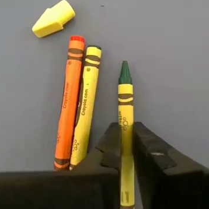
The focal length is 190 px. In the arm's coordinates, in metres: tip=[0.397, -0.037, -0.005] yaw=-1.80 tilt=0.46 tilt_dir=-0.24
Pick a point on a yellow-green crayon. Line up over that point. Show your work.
Yellow-green crayon: pixel (125, 110)
Where the gripper would land: (126, 135)
Offset right in the picture ≈ -0.001 m
Offset up in the picture ≈ 0.014 m
Picture right, in the arm's axes = (cos(yaw), sin(yaw)) = (cos(-1.80), sin(-1.80)) = (-0.227, -0.974)
Picture up, in the arm's axes = (-sin(yaw), cos(yaw)) = (0.974, -0.227)
Move = offset right × picture right + offset up × picture up = -0.001 × (-0.227, -0.974) + 0.014 × (0.974, -0.227) = (0.014, -0.002) m
New position = tip + move = (0.397, -0.037) + (0.014, -0.002) = (0.411, -0.039) m
Length of the move = √(0.014² + (-0.002)²) = 0.014 m
Already lined up (within 0.02 m)? 0.014 < 0.02, so yes
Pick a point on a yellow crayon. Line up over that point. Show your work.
Yellow crayon: pixel (84, 100)
Where the gripper would land: (126, 135)
Offset right in the picture ≈ -0.023 m
Offset up in the picture ≈ 0.019 m
Picture right, in the arm's axes = (cos(yaw), sin(yaw)) = (cos(-1.80), sin(-1.80)) = (-0.227, -0.974)
Picture up, in the arm's axes = (-sin(yaw), cos(yaw)) = (0.974, -0.227)
Move = offset right × picture right + offset up × picture up = -0.023 × (-0.227, -0.974) + 0.019 × (0.974, -0.227) = (0.024, 0.018) m
New position = tip + move = (0.397, -0.037) + (0.024, 0.018) = (0.421, -0.019) m
Length of the move = √(0.024² + 0.018²) = 0.030 m
Already lined up (within 0.02 m)? 0.030 ≥ 0.02, so no
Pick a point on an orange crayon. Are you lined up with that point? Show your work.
Orange crayon: pixel (68, 104)
Where the gripper would land: (126, 135)
Offset right in the picture ≈ -0.032 m
Offset up in the picture ≈ 0.017 m
Picture right, in the arm's axes = (cos(yaw), sin(yaw)) = (cos(-1.80), sin(-1.80)) = (-0.227, -0.974)
Picture up, in the arm's axes = (-sin(yaw), cos(yaw)) = (0.974, -0.227)
Move = offset right × picture right + offset up × picture up = -0.032 × (-0.227, -0.974) + 0.017 × (0.974, -0.227) = (0.024, 0.027) m
New position = tip + move = (0.397, -0.037) + (0.024, 0.027) = (0.421, -0.010) m
Length of the move = √(0.024² + 0.027²) = 0.036 m
Lined up (within 0.02 m)? 0.036 ≥ 0.02, so no
